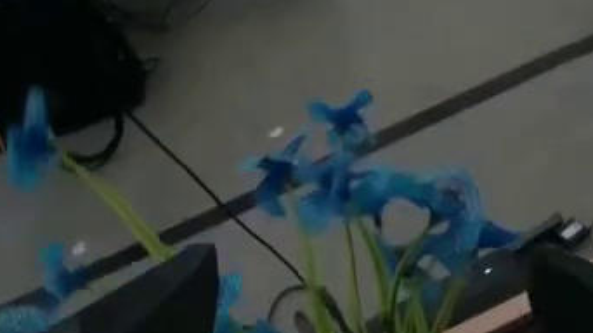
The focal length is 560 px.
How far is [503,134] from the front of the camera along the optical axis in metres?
1.645

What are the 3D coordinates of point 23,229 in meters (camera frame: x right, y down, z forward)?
(-0.920, 0.215, 1.946)

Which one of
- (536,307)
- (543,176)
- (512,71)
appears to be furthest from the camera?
(512,71)

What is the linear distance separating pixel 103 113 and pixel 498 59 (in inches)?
57.35

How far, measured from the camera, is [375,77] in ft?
6.480

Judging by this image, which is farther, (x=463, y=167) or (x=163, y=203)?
(x=163, y=203)

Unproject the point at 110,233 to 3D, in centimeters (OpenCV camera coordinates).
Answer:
(-58.7, 21.2, 181.2)

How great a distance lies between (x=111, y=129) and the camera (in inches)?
84.09

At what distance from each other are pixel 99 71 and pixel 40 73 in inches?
7.57

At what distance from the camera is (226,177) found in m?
1.835

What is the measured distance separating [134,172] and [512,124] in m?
1.260

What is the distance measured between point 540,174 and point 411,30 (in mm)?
824

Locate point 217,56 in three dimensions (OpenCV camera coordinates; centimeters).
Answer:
(-31.5, -44.7, 231.3)

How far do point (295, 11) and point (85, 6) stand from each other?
0.853 metres

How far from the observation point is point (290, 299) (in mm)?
1461

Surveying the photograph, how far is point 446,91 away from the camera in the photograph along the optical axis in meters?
1.829

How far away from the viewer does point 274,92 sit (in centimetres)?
206.3

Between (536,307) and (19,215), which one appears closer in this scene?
(536,307)

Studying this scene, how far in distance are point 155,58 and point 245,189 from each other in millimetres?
954

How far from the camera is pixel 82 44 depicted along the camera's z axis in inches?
78.28

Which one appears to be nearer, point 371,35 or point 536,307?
point 536,307

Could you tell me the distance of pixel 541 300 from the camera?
9.9 centimetres

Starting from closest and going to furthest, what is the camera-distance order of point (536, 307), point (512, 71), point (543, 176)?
point (536, 307) → point (543, 176) → point (512, 71)
